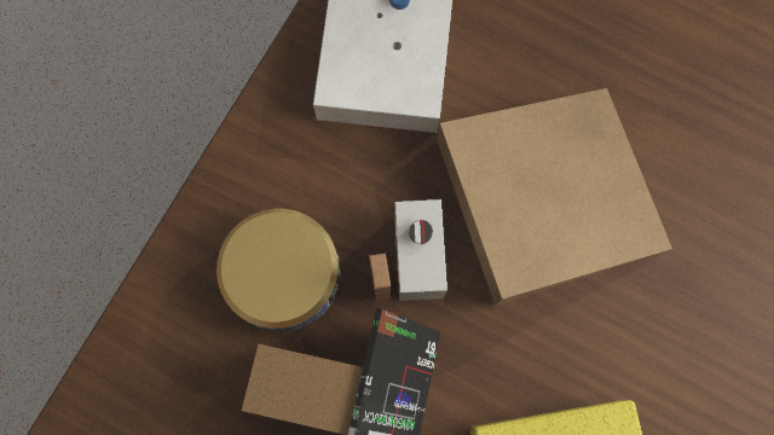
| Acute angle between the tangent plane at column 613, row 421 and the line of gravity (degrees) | 90 |
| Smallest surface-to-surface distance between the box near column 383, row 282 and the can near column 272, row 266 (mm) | 23 |
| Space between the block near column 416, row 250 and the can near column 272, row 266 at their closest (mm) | 42 |
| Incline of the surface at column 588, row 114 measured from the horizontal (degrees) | 16 |
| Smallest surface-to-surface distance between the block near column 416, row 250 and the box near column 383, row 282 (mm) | 6 |
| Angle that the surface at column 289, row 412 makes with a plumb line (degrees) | 90 |
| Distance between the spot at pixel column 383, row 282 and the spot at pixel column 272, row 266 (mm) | 88 |
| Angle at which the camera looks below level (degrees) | 77 |
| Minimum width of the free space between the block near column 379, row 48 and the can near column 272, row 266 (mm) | 80 |
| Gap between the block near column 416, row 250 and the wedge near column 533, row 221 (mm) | 18 |
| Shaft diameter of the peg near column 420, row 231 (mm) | 16 |
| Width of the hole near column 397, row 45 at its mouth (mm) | 7 |
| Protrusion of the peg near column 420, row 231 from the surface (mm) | 7 |
